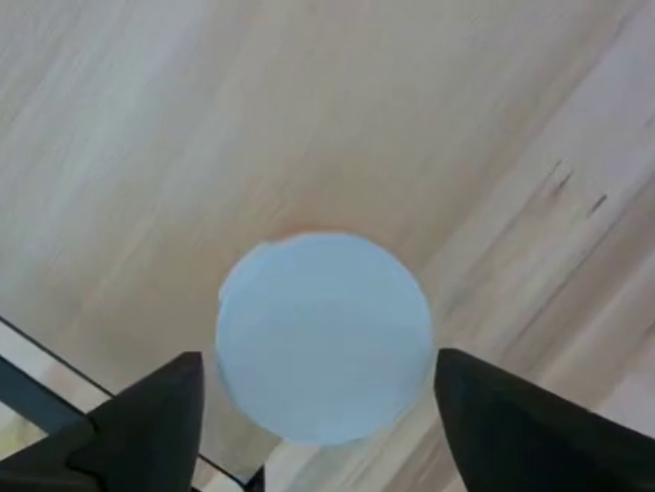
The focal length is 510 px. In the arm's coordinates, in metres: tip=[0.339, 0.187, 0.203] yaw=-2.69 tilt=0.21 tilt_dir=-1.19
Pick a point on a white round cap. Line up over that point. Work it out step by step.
White round cap: pixel (325, 333)
Where the gripper would land: (319, 374)
Gap right in the image ≈ 0.000 m
Gap up in the image ≈ 0.010 m
Image right, in the arm's axes = (cos(yaw), sin(yaw)) = (cos(-2.69), sin(-2.69)) = (-0.900, -0.436)
Image up, in the arm's axes = (-sin(yaw), cos(yaw)) = (0.436, -0.900)
Move = gap right * image right + gap up * image up = 0.000 * (-0.900, -0.436) + 0.010 * (0.436, -0.900) = (0.004, -0.009) m
Target = tip + move = (0.339, 0.187) + (0.004, -0.009) = (0.343, 0.178) m
Length of the move = sqrt(0.004^2 + (-0.009)^2) = 0.010 m
Already lined up (within 0.02 m)? 0.010 < 0.02, so yes
